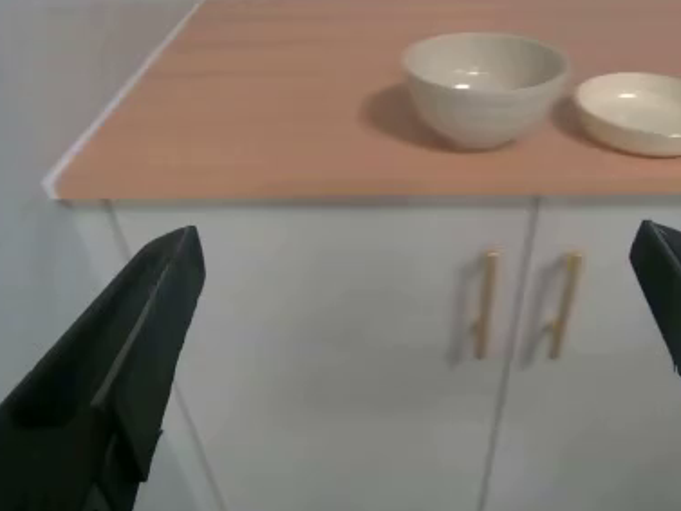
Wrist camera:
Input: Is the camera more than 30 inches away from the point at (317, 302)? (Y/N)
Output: N
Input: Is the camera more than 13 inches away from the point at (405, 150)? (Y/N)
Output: Y
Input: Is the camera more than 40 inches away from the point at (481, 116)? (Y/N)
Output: N
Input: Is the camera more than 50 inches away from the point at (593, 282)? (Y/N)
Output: N
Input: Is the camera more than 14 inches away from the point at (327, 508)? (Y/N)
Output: Y
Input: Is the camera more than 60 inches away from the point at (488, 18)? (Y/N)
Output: N
